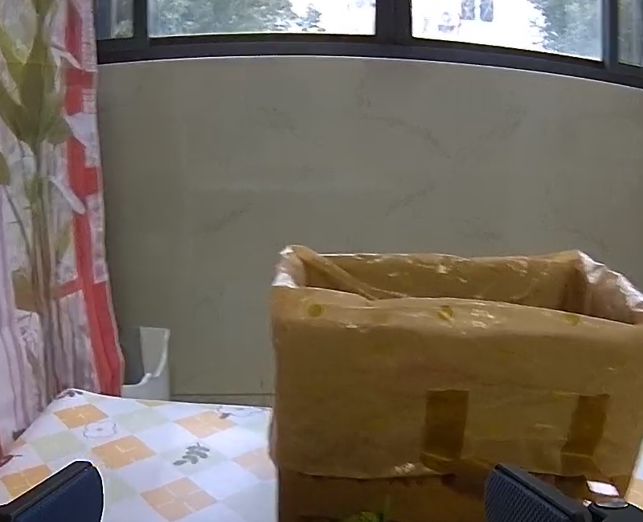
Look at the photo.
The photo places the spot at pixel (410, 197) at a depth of 1.67m.
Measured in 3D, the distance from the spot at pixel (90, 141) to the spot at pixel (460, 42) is 1.24m.
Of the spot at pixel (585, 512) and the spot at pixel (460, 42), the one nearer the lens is the spot at pixel (585, 512).
